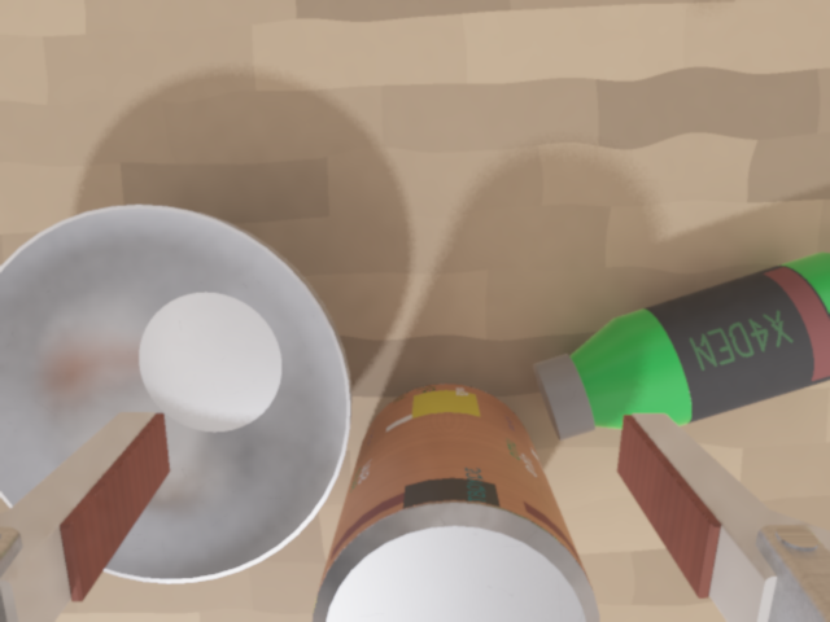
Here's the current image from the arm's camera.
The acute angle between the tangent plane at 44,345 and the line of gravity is 33 degrees.
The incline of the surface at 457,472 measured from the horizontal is 90 degrees.
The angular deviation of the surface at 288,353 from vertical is 54 degrees.
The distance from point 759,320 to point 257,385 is 18.9 centimetres.
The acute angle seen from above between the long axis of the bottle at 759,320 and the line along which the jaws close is 20 degrees.
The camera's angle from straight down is 10 degrees.
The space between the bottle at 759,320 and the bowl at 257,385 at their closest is 6.8 centimetres.
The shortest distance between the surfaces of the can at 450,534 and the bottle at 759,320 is 1.0 centimetres.
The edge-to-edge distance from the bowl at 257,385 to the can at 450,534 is 0.5 centimetres.
